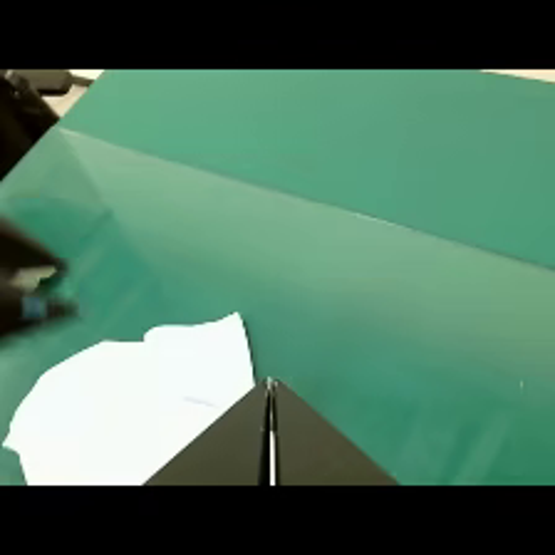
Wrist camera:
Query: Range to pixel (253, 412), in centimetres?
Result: 14.0 centimetres.
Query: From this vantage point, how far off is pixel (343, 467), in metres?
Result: 0.110 metres.
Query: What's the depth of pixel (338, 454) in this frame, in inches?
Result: 4.6 inches.
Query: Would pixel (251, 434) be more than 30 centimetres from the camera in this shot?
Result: No.
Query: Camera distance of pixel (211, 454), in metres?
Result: 0.117 metres.
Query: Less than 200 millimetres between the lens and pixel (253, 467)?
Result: Yes.
